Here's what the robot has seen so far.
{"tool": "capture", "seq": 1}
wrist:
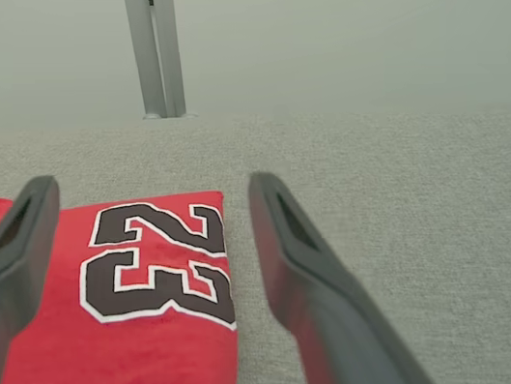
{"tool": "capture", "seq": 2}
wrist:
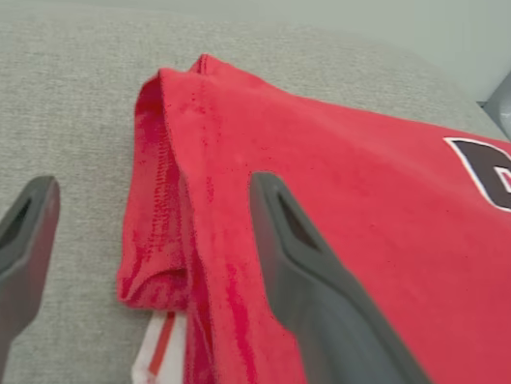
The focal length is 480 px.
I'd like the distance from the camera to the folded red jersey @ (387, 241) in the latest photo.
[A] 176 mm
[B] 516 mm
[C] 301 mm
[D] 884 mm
[A]
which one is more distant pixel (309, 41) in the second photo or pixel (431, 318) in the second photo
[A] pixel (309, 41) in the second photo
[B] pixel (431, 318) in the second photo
[A]
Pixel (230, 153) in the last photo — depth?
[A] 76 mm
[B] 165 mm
[B]
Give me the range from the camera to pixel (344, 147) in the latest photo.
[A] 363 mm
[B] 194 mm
[B]
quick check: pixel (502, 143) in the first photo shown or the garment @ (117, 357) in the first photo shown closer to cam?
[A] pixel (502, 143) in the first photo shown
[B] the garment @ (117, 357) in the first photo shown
[B]
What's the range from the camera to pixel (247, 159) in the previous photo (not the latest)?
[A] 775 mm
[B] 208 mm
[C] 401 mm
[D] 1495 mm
[C]
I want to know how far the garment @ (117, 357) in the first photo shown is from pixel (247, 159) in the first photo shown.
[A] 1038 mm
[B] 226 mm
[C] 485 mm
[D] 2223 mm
[B]
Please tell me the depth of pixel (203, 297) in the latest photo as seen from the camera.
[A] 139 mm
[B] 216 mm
[A]
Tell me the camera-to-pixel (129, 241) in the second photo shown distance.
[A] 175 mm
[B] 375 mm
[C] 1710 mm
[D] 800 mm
[A]
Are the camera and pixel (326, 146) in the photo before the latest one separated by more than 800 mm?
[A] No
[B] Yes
[A]
